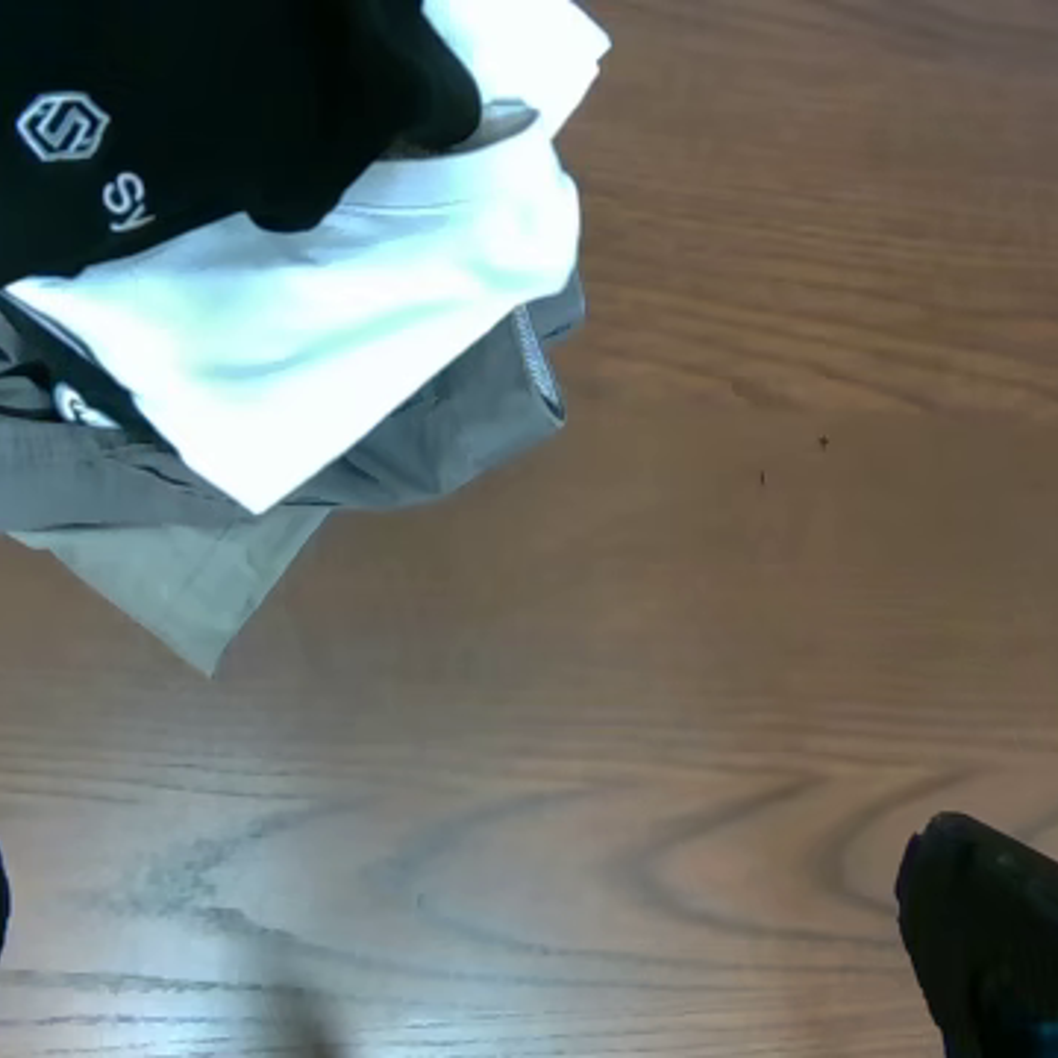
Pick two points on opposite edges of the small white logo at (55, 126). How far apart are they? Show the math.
Real span ~ 2.2 cm
Opposite edges: (19, 126), (107, 126)
Span in the image = 107 - 19 = 88 px
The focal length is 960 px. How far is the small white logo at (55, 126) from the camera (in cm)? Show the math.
Distance = focal length * real span / span in the image = 960 * 2.2 / 88 = 24.0 cm
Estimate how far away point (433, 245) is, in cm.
33.1
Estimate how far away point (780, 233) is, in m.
0.474
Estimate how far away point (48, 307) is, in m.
0.300
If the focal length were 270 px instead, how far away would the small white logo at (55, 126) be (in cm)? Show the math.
Distance = focal length * real span / span in the image = 270 * 2.2 / 88 = 6.8 cm
